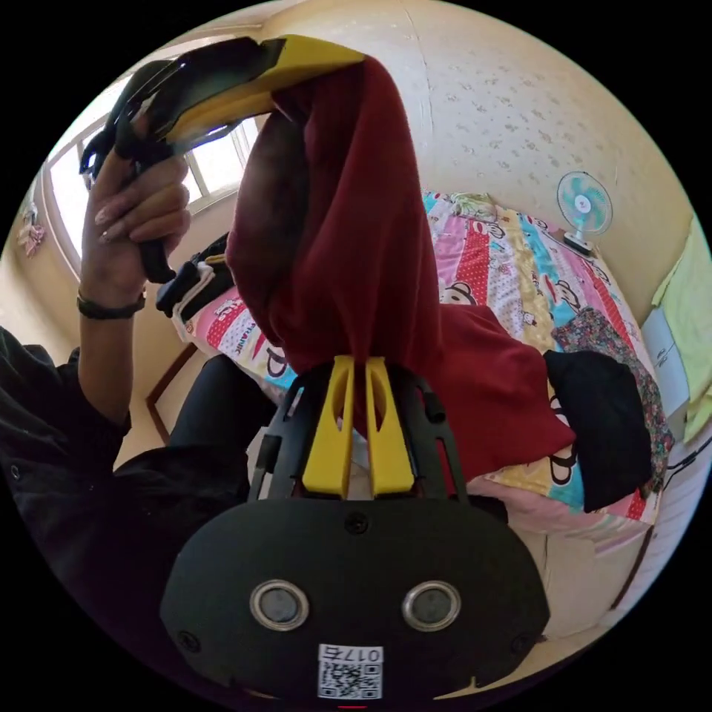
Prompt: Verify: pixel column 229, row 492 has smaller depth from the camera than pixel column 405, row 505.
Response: no

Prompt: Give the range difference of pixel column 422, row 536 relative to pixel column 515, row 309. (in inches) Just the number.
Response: -18.7

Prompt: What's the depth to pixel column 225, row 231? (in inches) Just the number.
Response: 56.0

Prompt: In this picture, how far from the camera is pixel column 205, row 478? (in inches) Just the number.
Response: 13.6

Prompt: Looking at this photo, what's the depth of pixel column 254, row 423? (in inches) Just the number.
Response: 20.2

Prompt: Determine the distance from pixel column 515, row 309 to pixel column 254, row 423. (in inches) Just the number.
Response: 32.9

